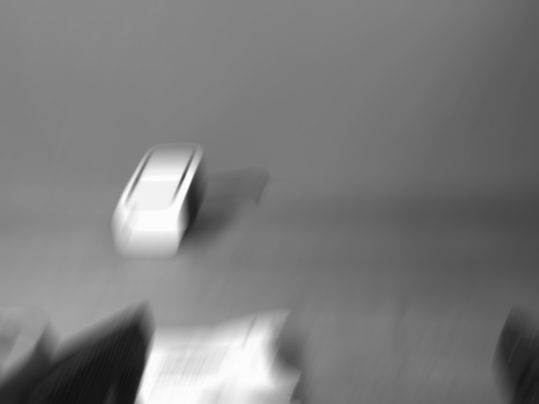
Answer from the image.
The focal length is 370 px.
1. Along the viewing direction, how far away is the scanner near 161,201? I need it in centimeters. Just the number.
47.3
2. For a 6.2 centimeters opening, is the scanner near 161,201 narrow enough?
no
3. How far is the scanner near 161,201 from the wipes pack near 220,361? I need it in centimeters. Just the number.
26.5
